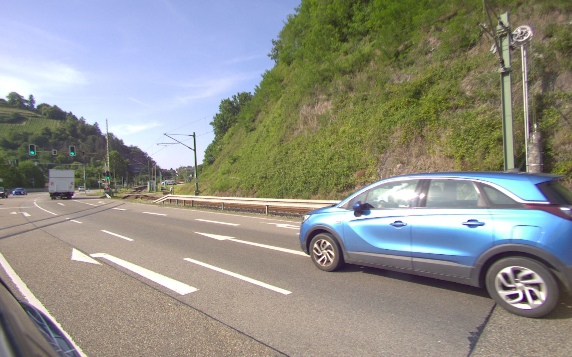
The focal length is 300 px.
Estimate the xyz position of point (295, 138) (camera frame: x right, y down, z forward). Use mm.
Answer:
(1310, -3604, 27944)

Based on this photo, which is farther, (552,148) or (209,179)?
(209,179)

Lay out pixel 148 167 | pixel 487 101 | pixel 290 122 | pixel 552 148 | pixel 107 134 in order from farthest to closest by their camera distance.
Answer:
pixel 148 167
pixel 107 134
pixel 290 122
pixel 487 101
pixel 552 148

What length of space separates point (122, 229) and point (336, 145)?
14.8 meters

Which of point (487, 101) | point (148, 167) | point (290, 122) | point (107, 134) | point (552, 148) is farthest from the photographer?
point (148, 167)

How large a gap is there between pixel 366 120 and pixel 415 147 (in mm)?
5603

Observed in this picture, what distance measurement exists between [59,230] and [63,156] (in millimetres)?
35519

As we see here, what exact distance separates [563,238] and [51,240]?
1118 centimetres

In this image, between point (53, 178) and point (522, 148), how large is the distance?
4420cm

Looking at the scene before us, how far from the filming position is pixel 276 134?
33.1 metres

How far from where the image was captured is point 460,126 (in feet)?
48.8

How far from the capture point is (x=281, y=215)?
47.4 ft

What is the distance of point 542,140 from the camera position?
11.3 metres

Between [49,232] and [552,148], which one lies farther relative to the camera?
[552,148]

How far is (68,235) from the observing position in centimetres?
954

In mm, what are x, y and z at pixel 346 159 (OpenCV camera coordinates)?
(4266, -1140, 19603)

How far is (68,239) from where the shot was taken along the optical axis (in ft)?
28.1

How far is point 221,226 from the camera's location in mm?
10924

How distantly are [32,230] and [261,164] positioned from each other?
797 inches

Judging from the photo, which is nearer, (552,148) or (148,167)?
(552,148)

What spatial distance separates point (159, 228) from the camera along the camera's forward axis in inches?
422

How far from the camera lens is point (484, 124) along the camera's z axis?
14.5 meters

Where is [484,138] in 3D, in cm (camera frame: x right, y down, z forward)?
(922, -172, 1352)
